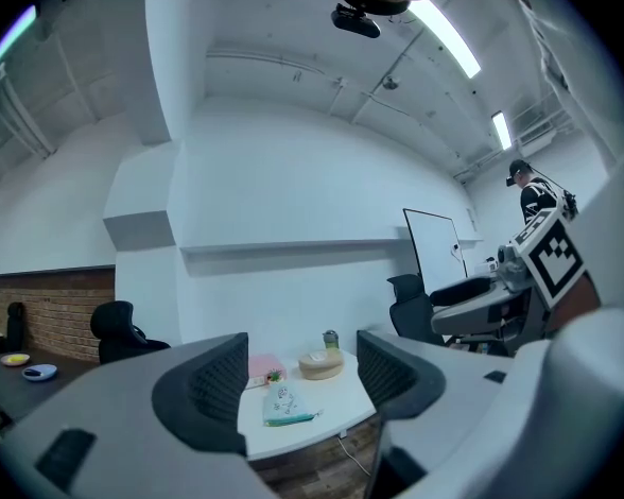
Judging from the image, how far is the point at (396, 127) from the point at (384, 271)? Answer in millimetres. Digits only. 2012
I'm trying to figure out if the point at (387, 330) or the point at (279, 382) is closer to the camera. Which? point at (279, 382)
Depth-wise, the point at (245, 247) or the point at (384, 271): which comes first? point at (245, 247)
